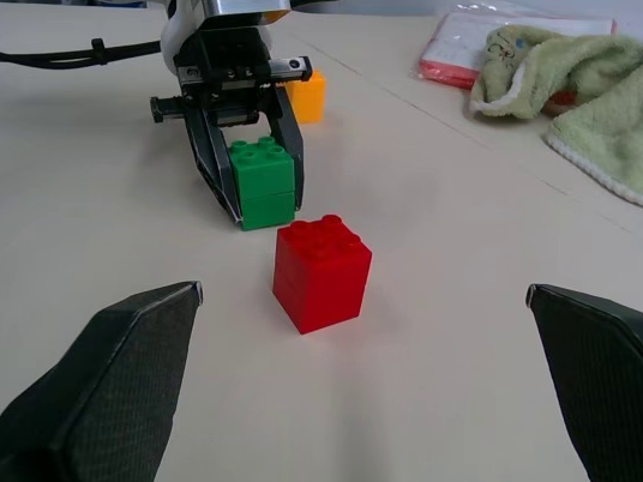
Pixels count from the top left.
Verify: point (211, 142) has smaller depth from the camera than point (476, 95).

yes

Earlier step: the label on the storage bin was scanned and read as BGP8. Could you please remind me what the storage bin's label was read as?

BGP8

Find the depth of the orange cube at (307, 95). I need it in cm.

38.9 centimeters

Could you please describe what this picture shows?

A robot gripper holds a green toy block on a pale tabletop, with a red block in front of it, an orange block behind it, and a green cloth and a red-and-white plastic packet towards the back.

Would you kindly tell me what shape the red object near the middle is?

It is roughly a cube, with round studs on top.

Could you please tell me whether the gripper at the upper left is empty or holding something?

It is holding a green block.

